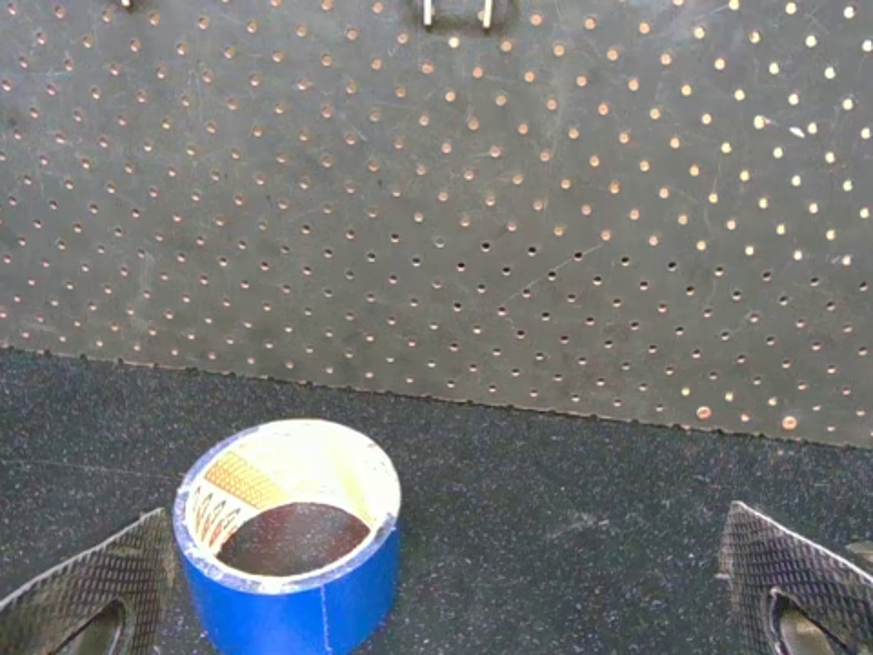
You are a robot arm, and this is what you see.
How should I move, left or right, to get my gripper in line with the blue tape roll located at (288,539)?

Left for the blue tape roll located at (288,539).

How far must the end effector move forward until its tips are level with the blue tape roll located at (288,539)?

About 5.0 in along the axis.

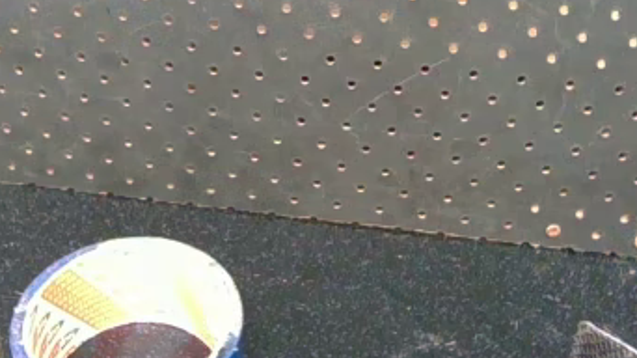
How should I move, left or right, to get my gripper in line with the pegboard located at (442,32)?

Right for the pegboard located at (442,32).

How far must the end effector move forward until its tips are level with the pegboard located at (442,32)?

About 9.4 in along the axis.

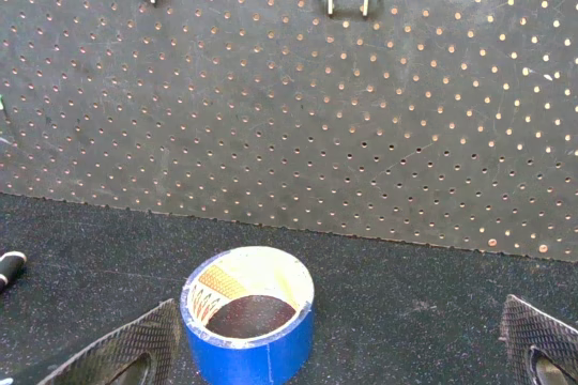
How should I move, left or right, to get my gripper in line with the tape roll located at (248,313)?

Left for the tape roll located at (248,313).

How far must the end effector move forward until its tips are level with the tape roll located at (248,313)?

About 5.1 in along the axis.

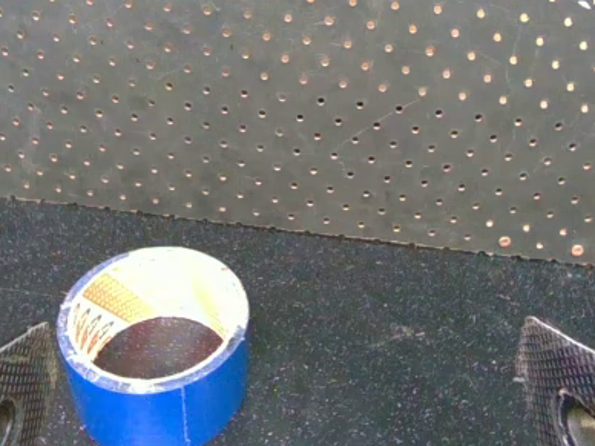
How should I move, left or right, to get my gripper in line with the tape roll located at (155,342)?

Left for the tape roll located at (155,342).

How far must the end effector move forward until its tips are level with the tape roll located at (155,342)?

About 5.1 in along the axis.

